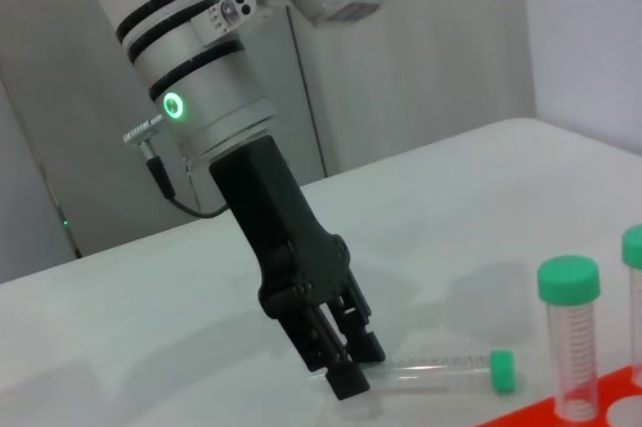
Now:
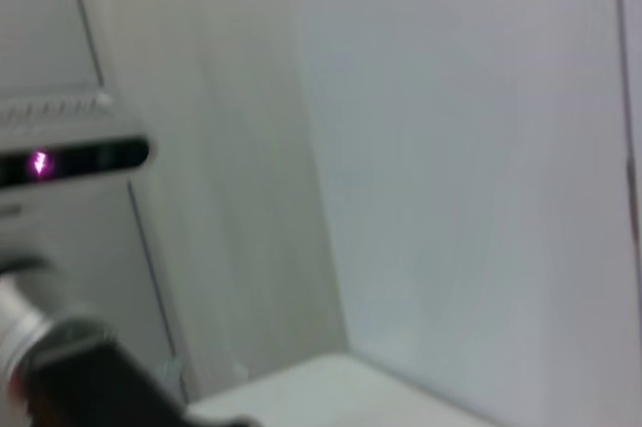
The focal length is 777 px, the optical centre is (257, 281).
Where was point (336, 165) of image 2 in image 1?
out of view
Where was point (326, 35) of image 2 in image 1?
out of view
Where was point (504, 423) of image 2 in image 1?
out of view
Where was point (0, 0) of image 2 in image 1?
out of view
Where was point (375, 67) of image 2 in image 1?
out of view
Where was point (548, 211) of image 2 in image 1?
out of view
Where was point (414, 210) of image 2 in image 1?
out of view
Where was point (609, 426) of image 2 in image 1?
out of view
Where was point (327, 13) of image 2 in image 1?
out of view
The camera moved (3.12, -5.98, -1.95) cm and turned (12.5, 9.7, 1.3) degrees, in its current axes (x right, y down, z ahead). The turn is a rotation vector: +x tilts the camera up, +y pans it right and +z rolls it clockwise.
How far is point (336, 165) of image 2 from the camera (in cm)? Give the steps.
Match in image 1: out of view, so can't triangulate
Depth by eye ≈ 77.5 cm
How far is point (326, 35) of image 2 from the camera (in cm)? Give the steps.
Match in image 1: out of view, so can't triangulate
Depth by eye ≈ 71.2 cm
